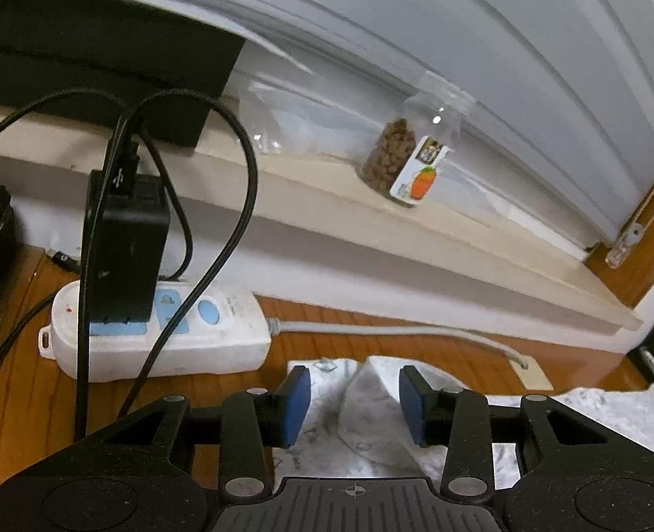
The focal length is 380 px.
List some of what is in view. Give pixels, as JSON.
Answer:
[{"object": "window ledge", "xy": [326, 200]}]

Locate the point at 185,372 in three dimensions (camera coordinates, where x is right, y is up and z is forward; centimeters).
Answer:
(-8.1, -5.9, 20.1)

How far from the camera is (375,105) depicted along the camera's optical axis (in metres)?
0.304

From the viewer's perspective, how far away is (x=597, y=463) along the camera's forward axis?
2.16 inches

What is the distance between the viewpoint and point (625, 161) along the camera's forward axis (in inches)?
16.59

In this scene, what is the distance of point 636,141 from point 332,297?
49.8 centimetres

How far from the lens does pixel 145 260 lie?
0.514 feet

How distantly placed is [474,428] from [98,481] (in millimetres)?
81

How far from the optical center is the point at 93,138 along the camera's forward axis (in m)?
0.151

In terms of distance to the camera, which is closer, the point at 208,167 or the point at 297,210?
the point at 208,167

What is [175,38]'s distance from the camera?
13.1 centimetres

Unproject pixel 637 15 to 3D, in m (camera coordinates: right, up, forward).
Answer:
(0.361, 0.309, 0.264)

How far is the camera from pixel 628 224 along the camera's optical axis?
1.676ft

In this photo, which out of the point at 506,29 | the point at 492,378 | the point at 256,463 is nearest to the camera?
the point at 256,463

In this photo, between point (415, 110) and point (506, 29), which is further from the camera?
point (506, 29)

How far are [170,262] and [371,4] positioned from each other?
0.779 ft

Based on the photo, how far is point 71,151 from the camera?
150 mm

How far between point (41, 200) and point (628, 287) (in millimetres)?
787
